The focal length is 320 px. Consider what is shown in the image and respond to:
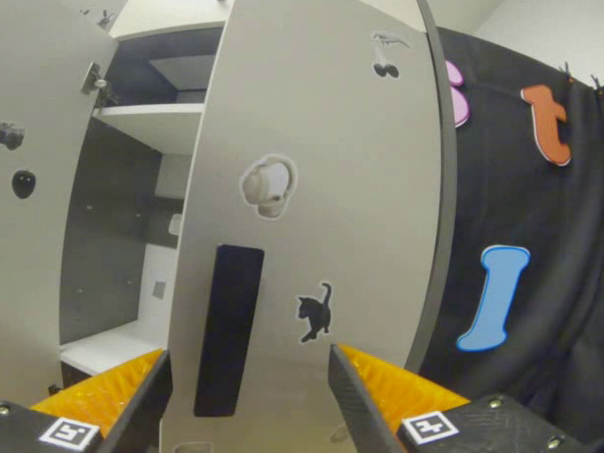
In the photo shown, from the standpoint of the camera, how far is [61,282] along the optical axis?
0.357m

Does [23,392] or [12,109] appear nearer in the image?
[12,109]

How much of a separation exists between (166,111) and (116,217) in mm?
257

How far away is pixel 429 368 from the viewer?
65.6cm

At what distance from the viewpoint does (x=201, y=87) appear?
60.4cm

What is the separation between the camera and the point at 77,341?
1.305ft

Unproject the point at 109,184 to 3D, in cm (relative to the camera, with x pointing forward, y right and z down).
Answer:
(45.7, -32.7, -8.2)

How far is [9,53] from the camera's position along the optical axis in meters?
0.175

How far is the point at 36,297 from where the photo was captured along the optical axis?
0.974 feet

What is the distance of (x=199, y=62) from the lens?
475 mm

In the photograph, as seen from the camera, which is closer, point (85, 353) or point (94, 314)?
point (85, 353)

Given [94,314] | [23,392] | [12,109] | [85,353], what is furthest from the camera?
[94,314]

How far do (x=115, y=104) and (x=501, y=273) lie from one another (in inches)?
34.99

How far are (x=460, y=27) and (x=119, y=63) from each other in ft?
6.356

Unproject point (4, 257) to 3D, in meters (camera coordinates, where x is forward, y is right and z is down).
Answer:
(0.240, -0.343, 0.045)

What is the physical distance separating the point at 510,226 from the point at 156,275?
0.836m

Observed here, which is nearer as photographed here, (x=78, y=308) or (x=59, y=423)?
(x=59, y=423)

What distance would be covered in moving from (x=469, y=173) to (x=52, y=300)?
0.845 m

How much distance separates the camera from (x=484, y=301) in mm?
640

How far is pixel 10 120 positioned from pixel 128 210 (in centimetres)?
33.6

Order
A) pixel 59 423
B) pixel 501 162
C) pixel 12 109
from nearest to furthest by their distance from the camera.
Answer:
1. pixel 59 423
2. pixel 12 109
3. pixel 501 162

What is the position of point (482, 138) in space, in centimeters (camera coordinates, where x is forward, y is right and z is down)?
(63.7, 44.5, -22.9)

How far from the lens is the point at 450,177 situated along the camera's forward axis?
296 millimetres
